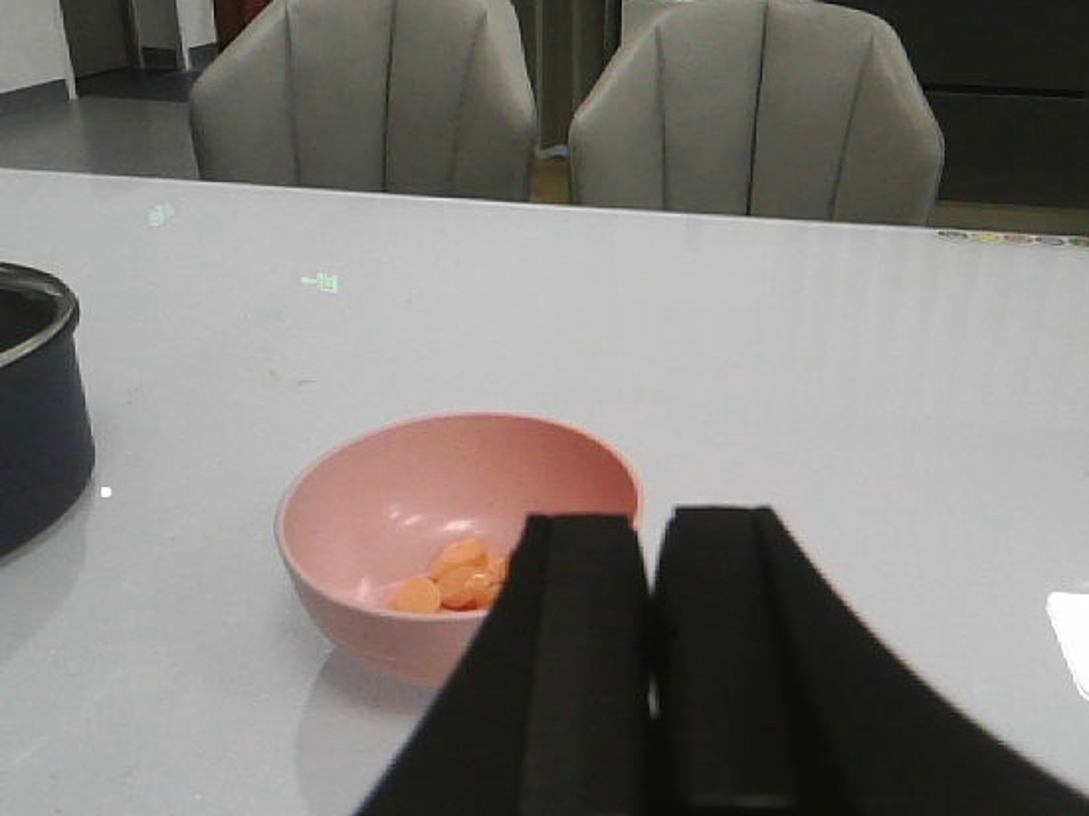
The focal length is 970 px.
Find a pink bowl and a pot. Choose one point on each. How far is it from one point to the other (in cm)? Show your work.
Pink bowl: pixel (367, 517), depth ≈ 40.4 cm
Pot: pixel (46, 434), depth ≈ 42.4 cm
Gap in the image plane ≈ 14.7 cm
Depth gap = 42.4 - 40.4 = 2.0 cm
Straight-line distance = √(gap in the image plane² + depth gap²) = √(14.7² + 2.0²) = 14.8 cm
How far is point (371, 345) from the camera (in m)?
0.633
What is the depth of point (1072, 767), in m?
0.341
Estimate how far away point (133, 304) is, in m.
0.683
